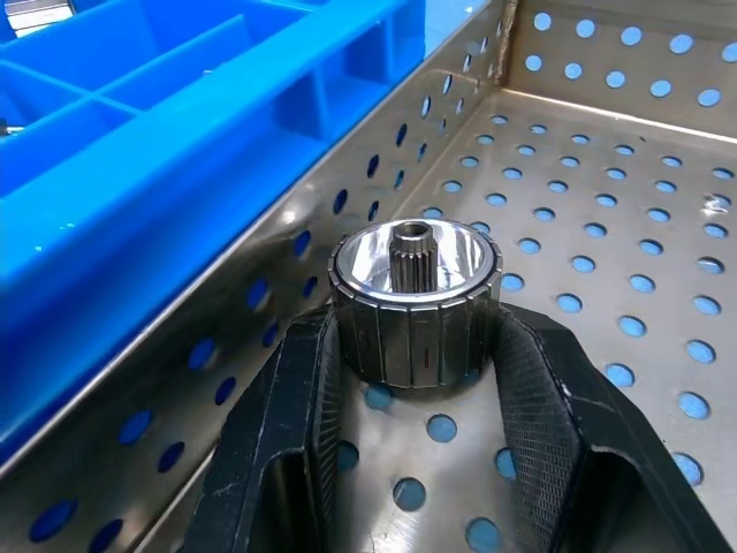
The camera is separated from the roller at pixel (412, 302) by 0.084 m.
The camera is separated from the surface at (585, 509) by 0.061 m.
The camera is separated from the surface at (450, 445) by 0.094 m.
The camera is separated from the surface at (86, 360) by 0.064 m.
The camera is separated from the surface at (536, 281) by 0.122 m.
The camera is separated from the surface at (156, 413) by 0.077 m.
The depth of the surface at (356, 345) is 0.093 m.
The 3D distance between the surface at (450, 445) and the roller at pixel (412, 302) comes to 0.033 m.
